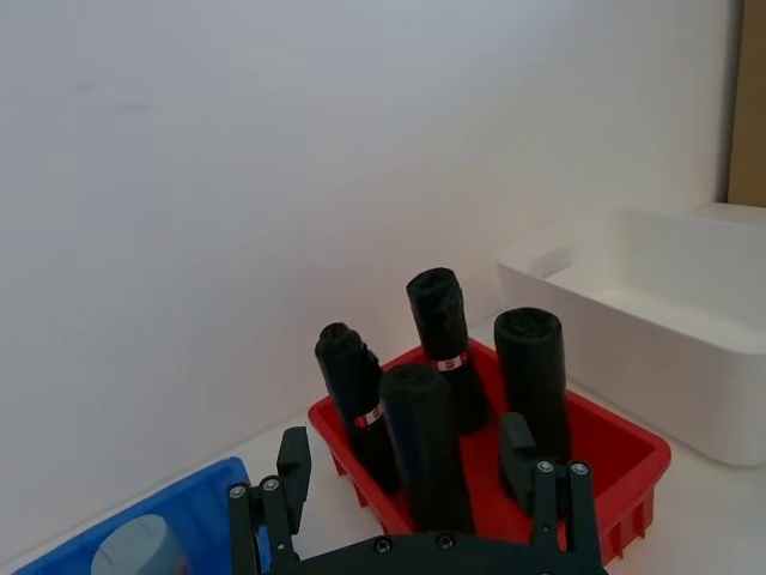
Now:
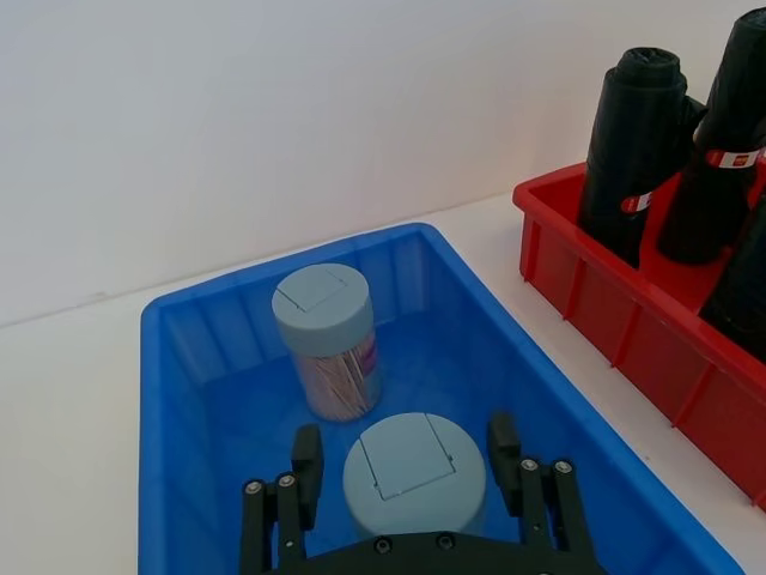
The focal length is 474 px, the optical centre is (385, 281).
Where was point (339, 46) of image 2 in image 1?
[170, 331]
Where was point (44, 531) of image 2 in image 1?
out of view
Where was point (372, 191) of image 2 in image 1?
[227, 419]
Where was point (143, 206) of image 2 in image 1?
[26, 480]
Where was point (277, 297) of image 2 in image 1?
[96, 557]
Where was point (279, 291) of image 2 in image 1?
[100, 550]
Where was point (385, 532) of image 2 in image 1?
out of view
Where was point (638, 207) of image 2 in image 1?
[368, 422]
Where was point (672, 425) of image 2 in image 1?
out of view
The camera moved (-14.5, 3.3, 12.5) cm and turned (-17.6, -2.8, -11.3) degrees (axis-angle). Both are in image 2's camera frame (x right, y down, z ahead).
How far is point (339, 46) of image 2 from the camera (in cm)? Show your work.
Same point in image 1: (170, 331)
Lens distortion: small
With the camera's turn undone = (170, 331) rotated by (17.6, 2.8, 11.3) degrees = (201, 144)
Disparity in x = 201 − 339 = -138 px
Pixels from centre = 201 − 385 = -184 px
Depth = (focal length × move right − pixels from centre × move ahead) / disparity = (474 × (-14.5) − (-184) × 12.5) / (-138) = (-6873 − (-2300)) / (-138) = -4573 / (-138) = 33.1 cm
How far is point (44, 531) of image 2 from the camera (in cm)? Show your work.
Same point in image 1: out of view, so can't triangulate
Depth ≈ 24.0 cm
